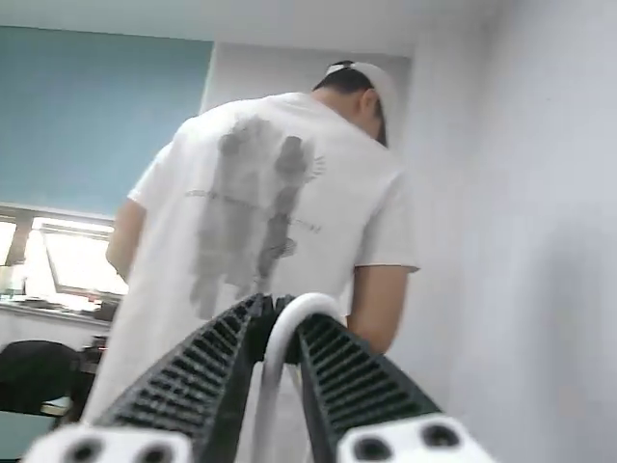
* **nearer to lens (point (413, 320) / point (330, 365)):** point (330, 365)
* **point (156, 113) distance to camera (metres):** 2.68
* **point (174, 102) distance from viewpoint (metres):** 2.69
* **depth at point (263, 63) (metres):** 2.68
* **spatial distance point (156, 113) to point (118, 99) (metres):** 0.30
